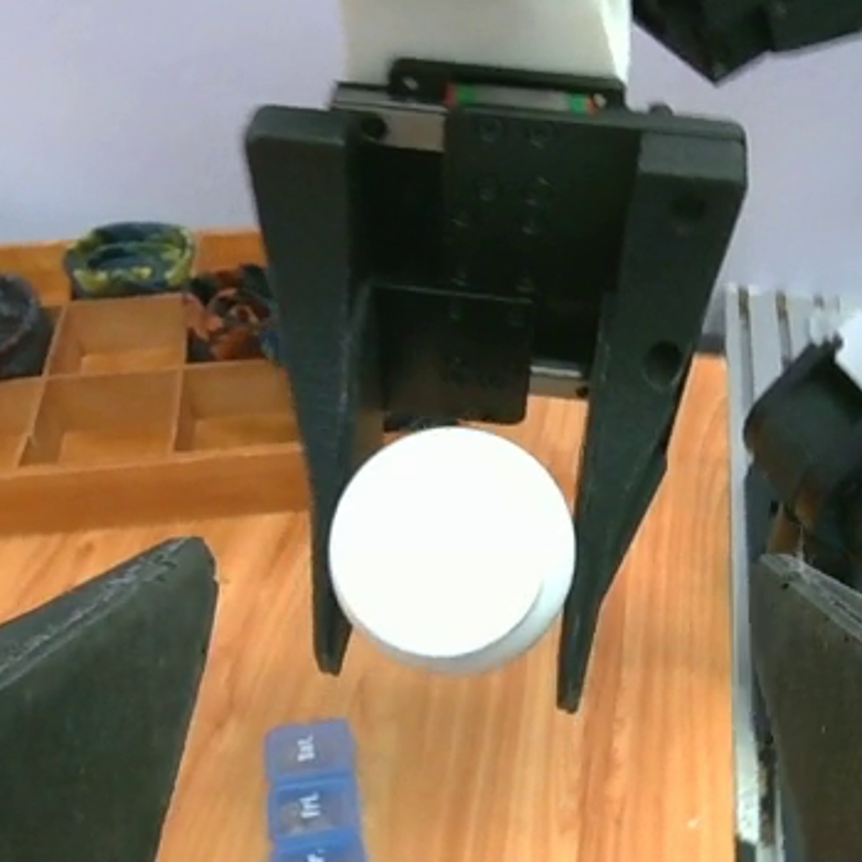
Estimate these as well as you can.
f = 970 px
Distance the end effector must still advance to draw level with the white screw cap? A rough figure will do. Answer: Close to 16 mm.
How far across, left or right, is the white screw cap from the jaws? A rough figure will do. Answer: About 3 mm left.
